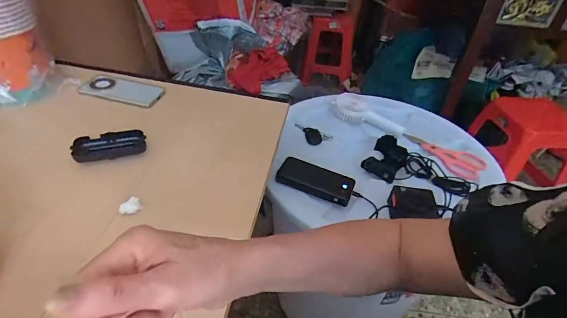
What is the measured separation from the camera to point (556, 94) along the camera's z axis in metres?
2.015

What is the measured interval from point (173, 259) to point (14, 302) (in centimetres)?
34.3

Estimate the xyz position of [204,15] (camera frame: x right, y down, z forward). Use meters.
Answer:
(-0.279, -0.506, 1.132)

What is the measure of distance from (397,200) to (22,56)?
0.760m

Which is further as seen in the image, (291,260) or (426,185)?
(426,185)

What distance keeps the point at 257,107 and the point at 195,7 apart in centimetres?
58.5

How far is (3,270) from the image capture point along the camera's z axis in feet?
1.355

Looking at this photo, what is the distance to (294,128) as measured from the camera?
2.875ft

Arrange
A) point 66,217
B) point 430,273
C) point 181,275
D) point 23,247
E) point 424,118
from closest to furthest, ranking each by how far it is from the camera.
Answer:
point 181,275, point 430,273, point 23,247, point 66,217, point 424,118

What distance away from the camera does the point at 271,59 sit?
1.260 m

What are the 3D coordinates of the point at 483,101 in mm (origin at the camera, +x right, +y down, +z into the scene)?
(1287, -368, 2069)

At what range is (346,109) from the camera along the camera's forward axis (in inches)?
34.94

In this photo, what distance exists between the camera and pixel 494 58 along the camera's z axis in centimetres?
195.1

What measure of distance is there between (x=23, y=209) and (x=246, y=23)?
91.5 cm

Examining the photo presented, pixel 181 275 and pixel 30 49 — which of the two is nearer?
pixel 181 275

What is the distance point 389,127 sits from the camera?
34.91 inches

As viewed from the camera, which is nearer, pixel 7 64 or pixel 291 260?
pixel 291 260

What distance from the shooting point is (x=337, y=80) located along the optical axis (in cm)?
230.3

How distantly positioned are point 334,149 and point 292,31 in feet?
3.197

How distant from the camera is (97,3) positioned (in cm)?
105.5

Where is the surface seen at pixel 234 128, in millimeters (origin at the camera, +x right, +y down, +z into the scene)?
(-126, -79, 822)

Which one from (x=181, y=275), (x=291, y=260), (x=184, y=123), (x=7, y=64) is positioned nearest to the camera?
(x=181, y=275)

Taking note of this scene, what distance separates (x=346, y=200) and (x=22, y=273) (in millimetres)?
526
